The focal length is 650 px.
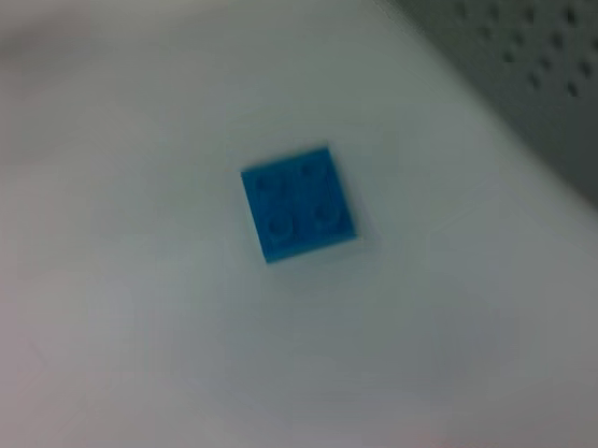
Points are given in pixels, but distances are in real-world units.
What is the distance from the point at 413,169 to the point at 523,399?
0.270 ft

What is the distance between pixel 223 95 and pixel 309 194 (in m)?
0.053

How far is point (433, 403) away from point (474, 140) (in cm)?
9.1

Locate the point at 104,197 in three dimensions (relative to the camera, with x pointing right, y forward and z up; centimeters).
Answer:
(-6.8, 23.0, 0.9)

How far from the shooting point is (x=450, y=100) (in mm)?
233

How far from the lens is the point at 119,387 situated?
21.1 centimetres

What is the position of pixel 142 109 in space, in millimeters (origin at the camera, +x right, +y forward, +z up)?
(-57, 240, 42)

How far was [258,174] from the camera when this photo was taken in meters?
0.221

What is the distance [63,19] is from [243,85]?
0.076m

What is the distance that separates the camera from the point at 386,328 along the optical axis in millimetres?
212

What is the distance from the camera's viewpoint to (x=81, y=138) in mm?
238

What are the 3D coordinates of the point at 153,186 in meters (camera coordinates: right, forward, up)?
(-0.052, 0.231, 0.013)

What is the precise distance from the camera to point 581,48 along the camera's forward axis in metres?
0.168

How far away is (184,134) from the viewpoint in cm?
23.6

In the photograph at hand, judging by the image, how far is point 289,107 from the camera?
0.236m

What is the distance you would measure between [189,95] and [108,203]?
0.050 metres

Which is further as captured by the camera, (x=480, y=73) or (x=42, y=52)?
(x=42, y=52)

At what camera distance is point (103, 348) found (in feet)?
0.705

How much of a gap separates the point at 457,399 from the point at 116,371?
0.109 m

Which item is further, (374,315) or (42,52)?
(42,52)
